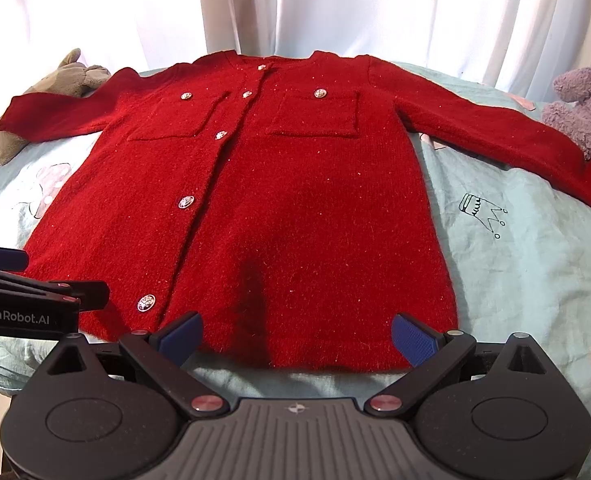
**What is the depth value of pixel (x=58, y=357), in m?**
0.064 m.

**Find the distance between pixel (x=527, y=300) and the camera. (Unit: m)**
0.210 m.

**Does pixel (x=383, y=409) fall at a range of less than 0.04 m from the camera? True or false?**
False.

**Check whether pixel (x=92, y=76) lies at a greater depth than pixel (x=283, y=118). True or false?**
True.

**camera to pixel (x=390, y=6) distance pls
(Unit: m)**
0.442 m.

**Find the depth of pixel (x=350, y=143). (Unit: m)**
0.324 m.

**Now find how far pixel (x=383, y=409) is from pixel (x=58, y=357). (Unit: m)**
0.089 m.

